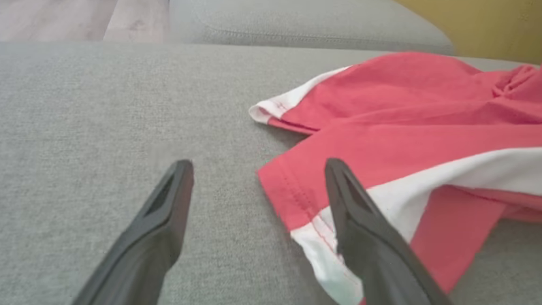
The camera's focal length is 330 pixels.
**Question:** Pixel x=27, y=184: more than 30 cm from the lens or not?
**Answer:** no

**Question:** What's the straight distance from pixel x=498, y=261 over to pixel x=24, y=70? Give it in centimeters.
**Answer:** Straight line: 35.0 cm.

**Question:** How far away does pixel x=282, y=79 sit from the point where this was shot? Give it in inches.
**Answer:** 11.6 in.

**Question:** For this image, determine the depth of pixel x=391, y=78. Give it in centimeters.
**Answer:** Roughly 27.9 cm.

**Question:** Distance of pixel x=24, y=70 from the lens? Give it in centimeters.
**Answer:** That's 25.5 cm.

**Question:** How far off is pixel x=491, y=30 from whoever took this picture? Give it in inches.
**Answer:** Depth: 26.7 in.

